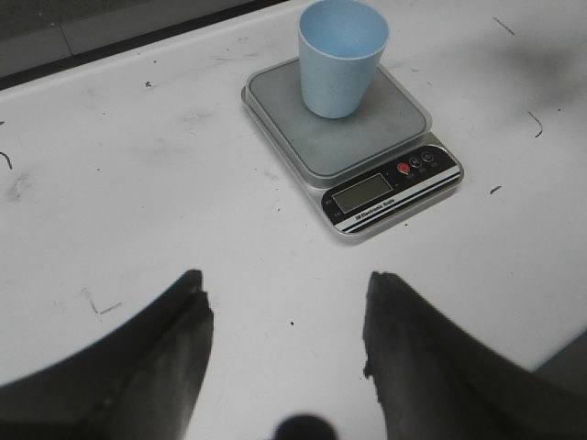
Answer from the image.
The scale at (368, 137) is at a depth of 42.0 cm.
Measured from the camera, pixel (38, 343) is 33.9 cm away.
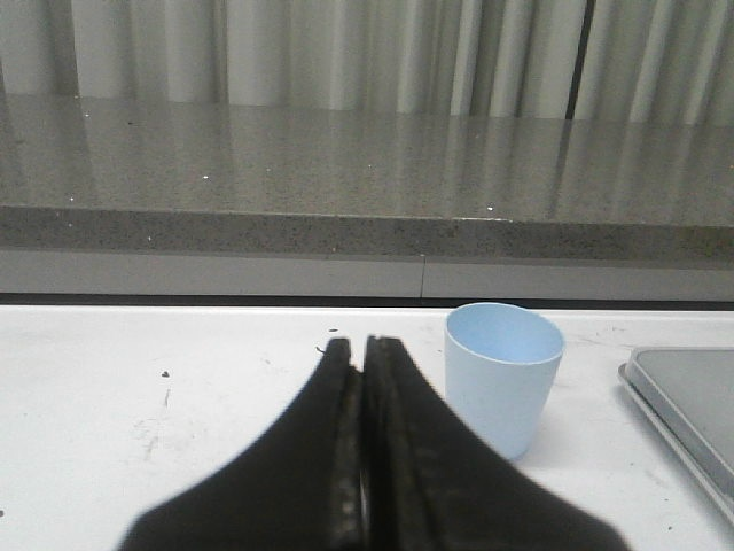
The cup at (504, 372) is at a depth of 33.4 cm.
Measured from the camera, pixel (36, 343) is 46.9 cm away.
